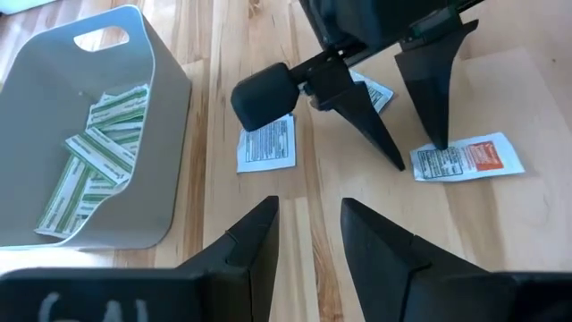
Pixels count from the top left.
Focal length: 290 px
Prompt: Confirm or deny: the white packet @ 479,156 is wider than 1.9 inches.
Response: no

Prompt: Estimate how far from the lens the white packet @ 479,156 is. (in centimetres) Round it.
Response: About 20 centimetres from the camera.

